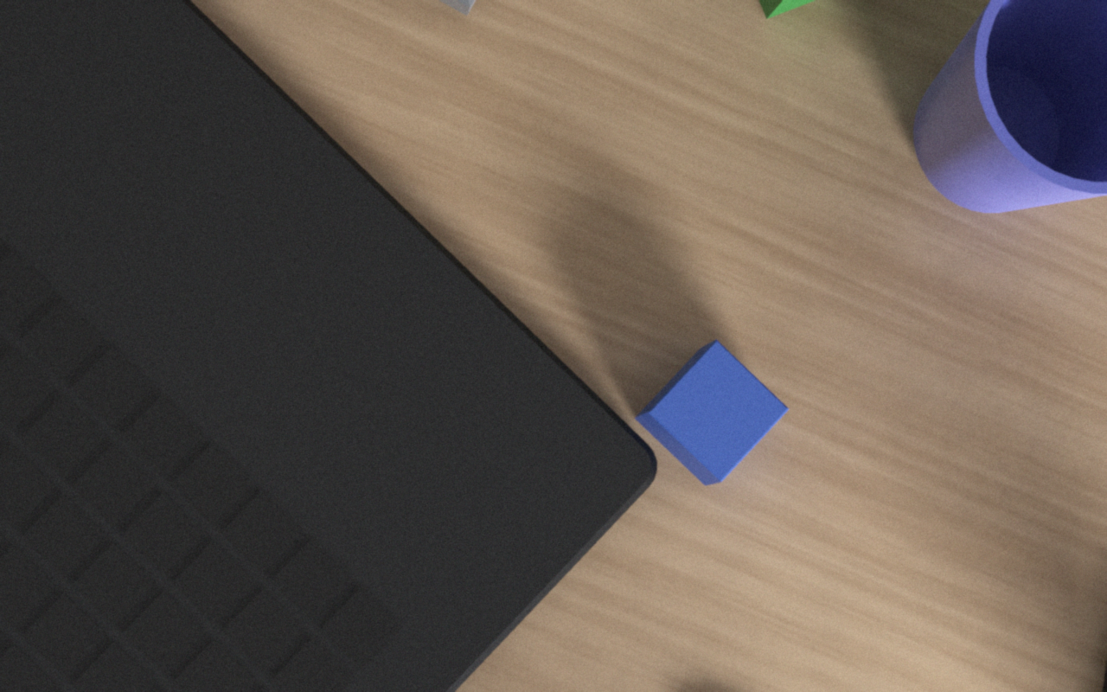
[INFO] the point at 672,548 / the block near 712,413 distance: 4.7 centimetres
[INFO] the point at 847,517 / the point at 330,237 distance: 16.8 centimetres
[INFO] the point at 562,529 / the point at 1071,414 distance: 15.5 centimetres
